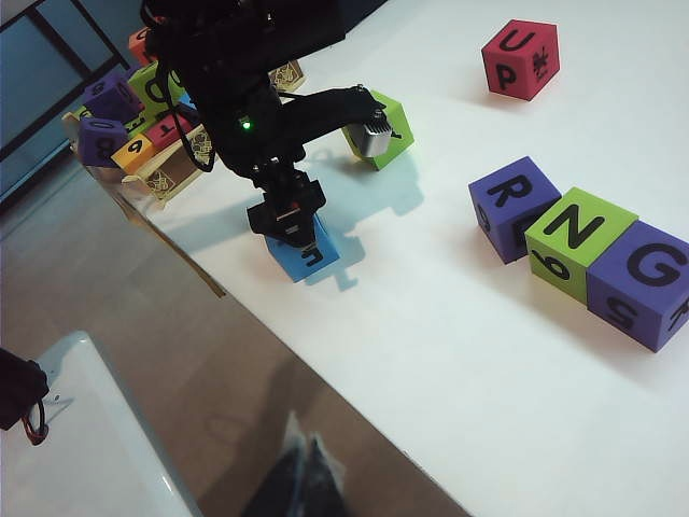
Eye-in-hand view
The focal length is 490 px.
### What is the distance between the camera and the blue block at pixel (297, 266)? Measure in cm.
44.7 cm

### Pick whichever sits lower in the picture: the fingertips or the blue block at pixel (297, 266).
The fingertips

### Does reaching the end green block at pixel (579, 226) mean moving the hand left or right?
Right

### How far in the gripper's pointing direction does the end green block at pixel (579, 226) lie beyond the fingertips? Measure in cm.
22.9 cm

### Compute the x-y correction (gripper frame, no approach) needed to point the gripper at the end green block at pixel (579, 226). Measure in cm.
15.6 cm right / 7.2 cm down

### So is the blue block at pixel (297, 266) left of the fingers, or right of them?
Left

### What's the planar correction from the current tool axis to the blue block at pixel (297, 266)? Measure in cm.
4.6 cm left / 16.0 cm down

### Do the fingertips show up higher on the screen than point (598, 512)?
Yes

